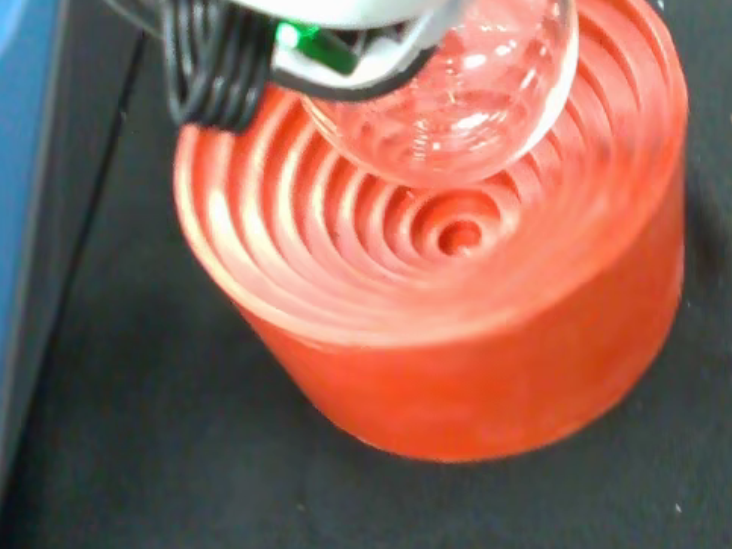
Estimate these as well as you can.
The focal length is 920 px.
Question: Which is closest to the camera between the surface at <567, 122> and the surface at <109, 317>?
1. the surface at <109, 317>
2. the surface at <567, 122>
Answer: 2

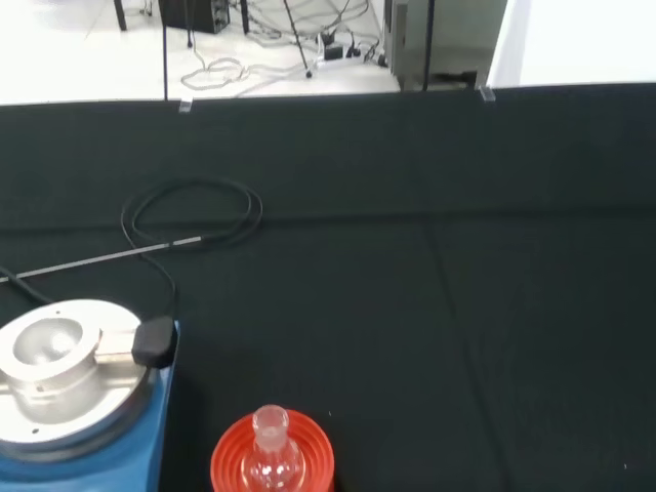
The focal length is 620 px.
Question: Which is closest to the camera between the surface at <73, 189> and the blue stirrer located at <78, 409>?
1. the blue stirrer located at <78, 409>
2. the surface at <73, 189>
Answer: 1

